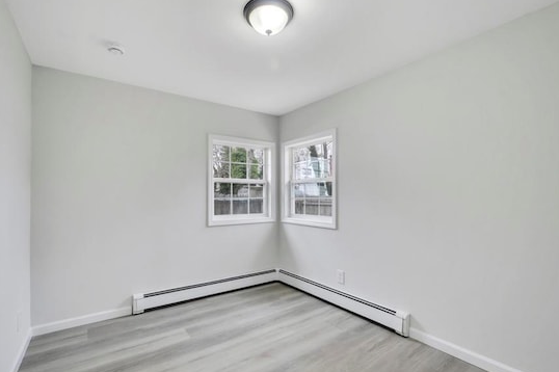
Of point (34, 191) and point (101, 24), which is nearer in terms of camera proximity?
point (101, 24)

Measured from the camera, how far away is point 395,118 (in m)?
2.74

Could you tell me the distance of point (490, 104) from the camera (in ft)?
6.97

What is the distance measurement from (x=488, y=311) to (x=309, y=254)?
1.94 meters

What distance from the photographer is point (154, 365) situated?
207 cm

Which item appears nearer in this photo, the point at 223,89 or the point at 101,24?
the point at 101,24

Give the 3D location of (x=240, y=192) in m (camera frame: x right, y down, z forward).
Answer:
(-0.56, 0.10, 3.92)

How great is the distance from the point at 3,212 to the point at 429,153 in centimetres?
317

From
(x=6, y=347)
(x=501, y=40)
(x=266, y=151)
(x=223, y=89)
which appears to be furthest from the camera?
(x=266, y=151)

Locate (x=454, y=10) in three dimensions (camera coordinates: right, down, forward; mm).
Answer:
(1154, -1156, 1911)

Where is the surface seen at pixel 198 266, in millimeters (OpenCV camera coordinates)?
(-1004, 1001, 3418)

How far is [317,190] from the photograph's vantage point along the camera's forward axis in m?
3.72

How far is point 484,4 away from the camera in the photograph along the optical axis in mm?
1852

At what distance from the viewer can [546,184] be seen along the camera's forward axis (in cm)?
187

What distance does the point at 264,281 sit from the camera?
156 inches

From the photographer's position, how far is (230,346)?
2.35 metres

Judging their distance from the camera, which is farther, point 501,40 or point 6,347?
point 501,40

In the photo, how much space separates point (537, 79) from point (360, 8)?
49.8 inches

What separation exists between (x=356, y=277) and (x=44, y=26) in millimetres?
3483

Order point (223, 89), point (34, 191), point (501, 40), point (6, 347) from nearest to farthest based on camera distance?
point (6, 347) → point (501, 40) → point (34, 191) → point (223, 89)

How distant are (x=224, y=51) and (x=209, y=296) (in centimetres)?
277

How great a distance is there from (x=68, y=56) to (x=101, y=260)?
1.92 meters

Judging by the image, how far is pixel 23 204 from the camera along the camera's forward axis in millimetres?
2193
